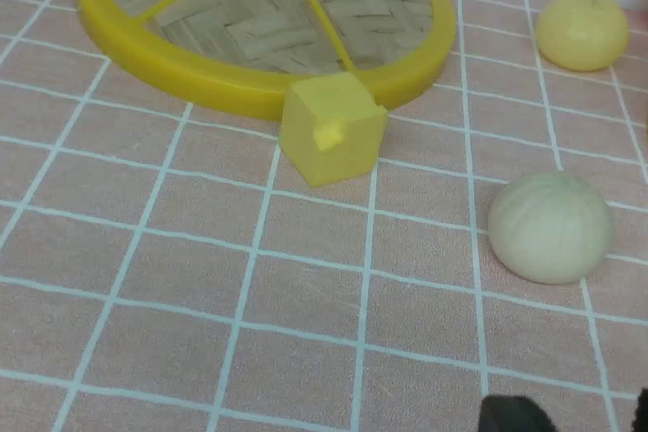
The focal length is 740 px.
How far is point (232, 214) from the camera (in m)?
0.336
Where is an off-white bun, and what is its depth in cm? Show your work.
Position in the image: (549, 227)
Edges: (550, 171), (550, 284)
Size in pixels = 284 - 171 = 113 px
Actual size: about 5.1 cm
Distance = focal length * actual size / size in pixels = 740 * 5.1 / 113 = 33.4 cm
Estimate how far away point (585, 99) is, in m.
0.475
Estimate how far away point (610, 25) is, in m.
0.451
